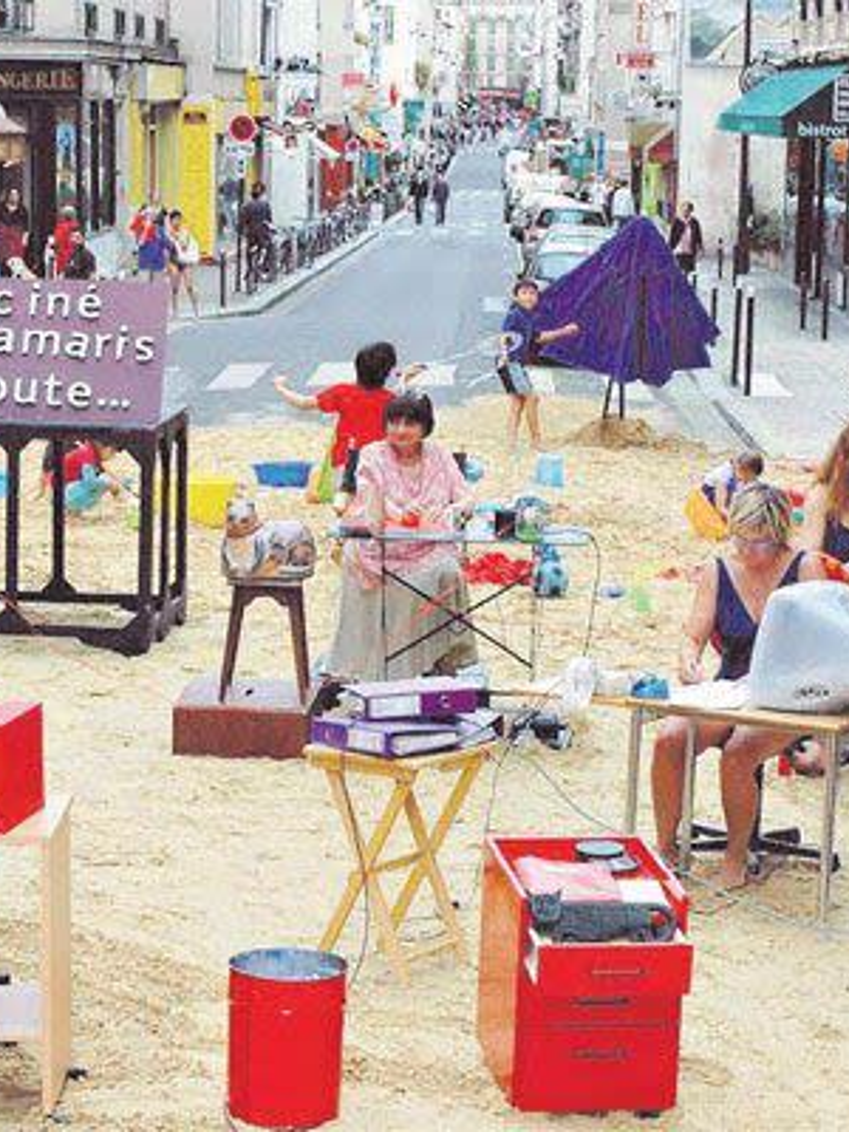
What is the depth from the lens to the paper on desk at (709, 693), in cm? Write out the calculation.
Edge pixels: (669, 695), (748, 695)
True size across the view ≈ 27.3 cm
Size in pixels = 748 − 669 = 79 px
Focal length ≈ 2720 px
Depth = focal length × true size / size in pixels = 2720 × 27.3 / 79 = 939.9 cm
